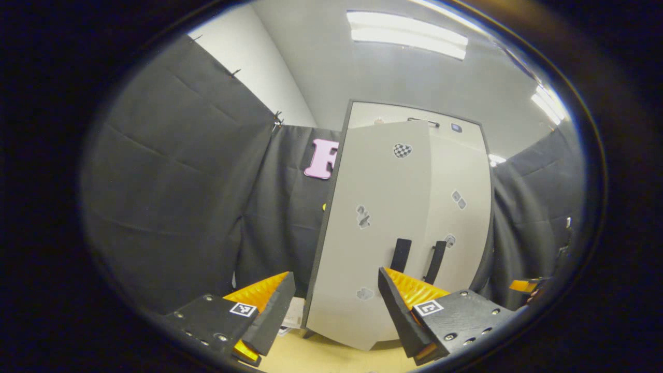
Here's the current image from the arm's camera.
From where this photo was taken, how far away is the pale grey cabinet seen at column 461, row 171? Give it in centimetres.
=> 38.7 centimeters
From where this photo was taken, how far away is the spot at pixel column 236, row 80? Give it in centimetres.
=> 72.0 centimeters
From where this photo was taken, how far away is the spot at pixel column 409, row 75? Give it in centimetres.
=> 129.5 centimeters
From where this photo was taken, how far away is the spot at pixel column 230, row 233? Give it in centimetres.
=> 81.9 centimeters
